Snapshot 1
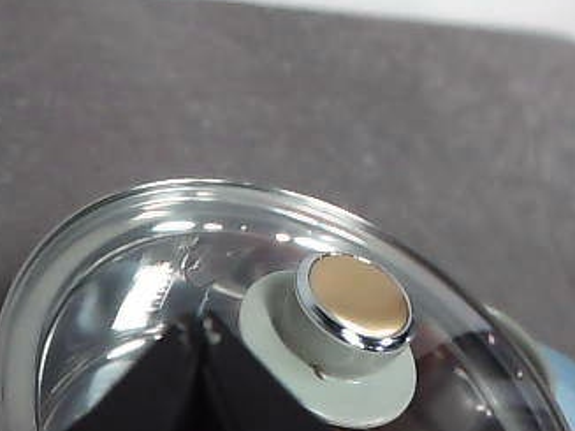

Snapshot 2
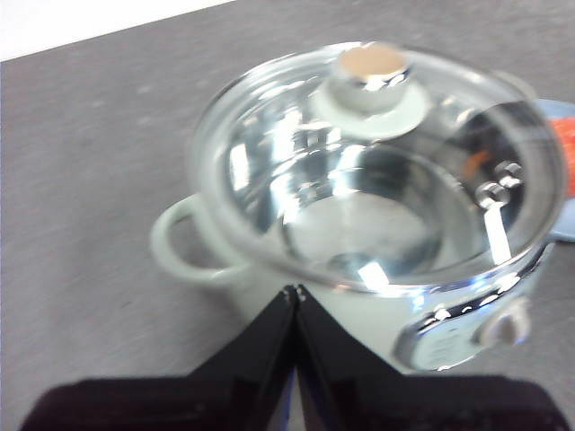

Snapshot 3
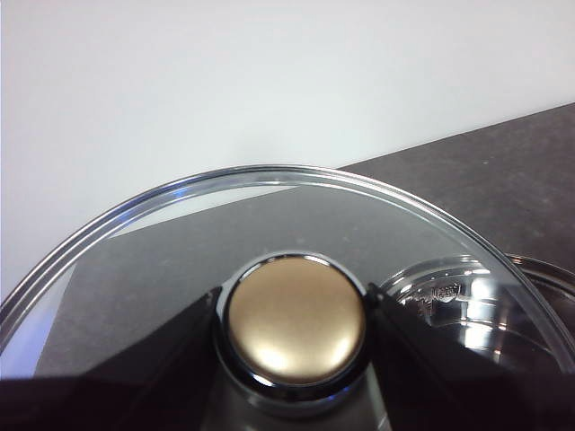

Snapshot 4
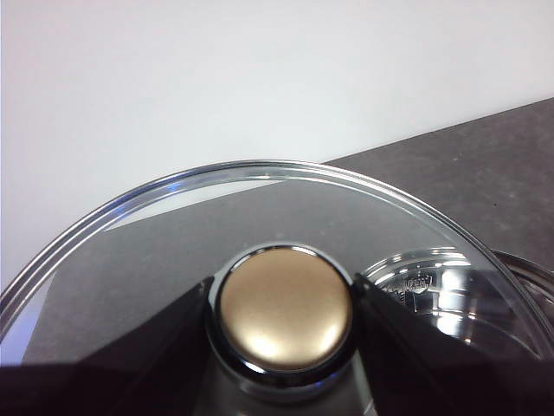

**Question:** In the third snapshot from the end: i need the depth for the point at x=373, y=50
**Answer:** Estimated at 242 mm.

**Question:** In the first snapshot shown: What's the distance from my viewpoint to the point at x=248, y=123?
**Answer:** 692 mm or so.

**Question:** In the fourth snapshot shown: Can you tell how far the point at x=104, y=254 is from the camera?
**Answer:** 789 mm or so.

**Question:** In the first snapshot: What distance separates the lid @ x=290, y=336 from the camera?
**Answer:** Roughly 282 mm from the viewpoint.

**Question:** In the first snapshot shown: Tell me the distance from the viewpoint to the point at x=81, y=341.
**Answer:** Roughly 329 mm from the viewpoint.

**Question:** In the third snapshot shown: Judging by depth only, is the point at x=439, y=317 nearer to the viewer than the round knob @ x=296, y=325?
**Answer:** no

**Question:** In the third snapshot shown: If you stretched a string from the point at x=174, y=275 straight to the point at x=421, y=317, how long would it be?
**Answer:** Close to 485 mm.

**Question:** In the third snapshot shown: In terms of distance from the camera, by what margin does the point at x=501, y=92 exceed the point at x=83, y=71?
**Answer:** by 180 mm

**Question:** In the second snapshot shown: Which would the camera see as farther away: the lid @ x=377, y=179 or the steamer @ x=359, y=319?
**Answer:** It would be the lid.

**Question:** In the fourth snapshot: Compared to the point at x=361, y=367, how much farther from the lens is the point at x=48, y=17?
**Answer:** It's 511 mm deeper.

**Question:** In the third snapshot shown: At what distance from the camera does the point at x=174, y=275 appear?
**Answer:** 727 mm or so.

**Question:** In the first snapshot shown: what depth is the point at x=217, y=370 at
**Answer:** Looks like 107 mm.

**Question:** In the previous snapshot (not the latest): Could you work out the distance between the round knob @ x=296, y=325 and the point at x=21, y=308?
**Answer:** My estimate is 131 mm.

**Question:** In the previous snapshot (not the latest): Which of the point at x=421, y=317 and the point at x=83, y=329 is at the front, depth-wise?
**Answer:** The nearer one is the point at x=421, y=317.

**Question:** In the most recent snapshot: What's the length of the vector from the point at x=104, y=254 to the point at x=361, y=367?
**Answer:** That's roughly 777 mm.

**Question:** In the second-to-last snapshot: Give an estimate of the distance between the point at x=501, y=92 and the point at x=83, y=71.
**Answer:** About 808 mm, straight-line.

